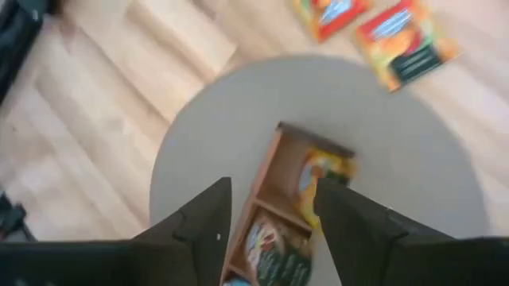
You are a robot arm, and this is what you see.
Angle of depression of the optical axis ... 71°
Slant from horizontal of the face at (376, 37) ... 3°
